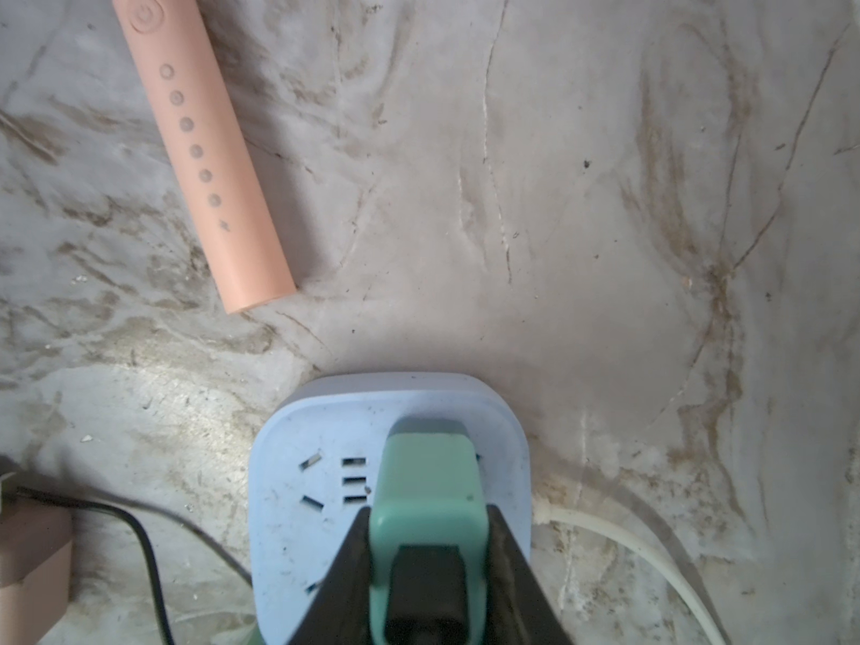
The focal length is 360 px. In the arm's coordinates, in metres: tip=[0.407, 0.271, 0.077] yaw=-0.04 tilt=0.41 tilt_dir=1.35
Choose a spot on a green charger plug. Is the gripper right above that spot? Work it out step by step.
Green charger plug: pixel (430, 491)
Going straight down, the gripper lands at: (422, 441)
Gap right in the picture ≈ -0.002 m
Gap up in the picture ≈ 0.016 m, ignoring height (the point only appears below the landing spot because of the viewpoint)
Picture right, in the arm's axes = (cos(yaw), sin(yaw)) = (cos(-0.04), sin(-0.04)) = (0.999, -0.040)
Picture up, in the arm's axes = (-sin(yaw), cos(yaw)) = (0.040, 0.999)
Move = gap right × picture right + gap up × picture up = -0.002 × (0.999, -0.040) + 0.016 × (0.040, 0.999) = (-0.001, 0.016) m
Target = tip + move = (0.407, 0.271) + (-0.001, 0.016) = (0.406, 0.287) m
Length of the move = √((-0.001)² + 0.016²) = 0.016 m
Lined up (within 0.02 m)? 0.016 < 0.02, so yes
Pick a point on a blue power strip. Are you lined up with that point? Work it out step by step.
Blue power strip: pixel (306, 503)
Going straight down, the gripper lands at: (422, 441)
Gap right in the picture ≈ -0.041 m
Gap up in the picture ≈ -0.008 m
Picture right, in the arm's axes = (cos(yaw), sin(yaw)) = (cos(-0.04), sin(-0.04)) = (0.999, -0.040)
Picture up, in the arm's axes = (-sin(yaw), cos(yaw)) = (0.040, 0.999)
Move = gap right × picture right + gap up × picture up = -0.041 × (0.999, -0.040) + (-0.008) × (0.040, 0.999) = (-0.041, -0.006) m
Target = tip + move = (0.407, 0.271) + (-0.041, -0.006) = (0.366, 0.265) m
Length of the move = √((-0.041)² + (-0.006)²) = 0.041 m
Lined up (within 0.02 m)? 0.041 ≥ 0.02, so no
